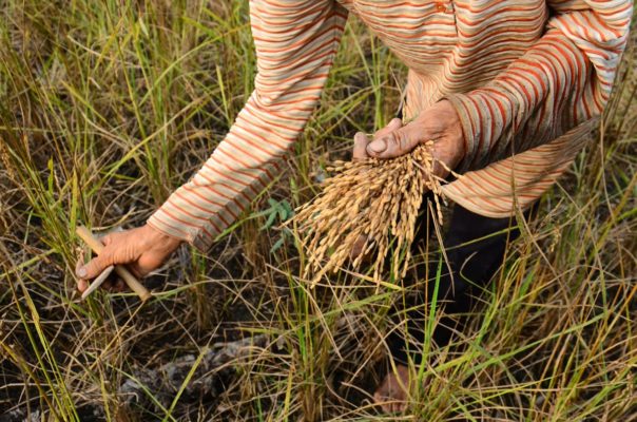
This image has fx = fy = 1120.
(1) What's the bundle of rice stalk near [367, 213]'s width, in centimeters? Just the number.
Solution: 13
(2) Farther one, the bundle of rice stalk near [367, 213] or the wooden handle near [118, 268]?
Solution: wooden handle
(3) How long would the wooden handle near [118, 268] be if I held it up to a ruler, in centimeters? Just the number.
Solution: 13
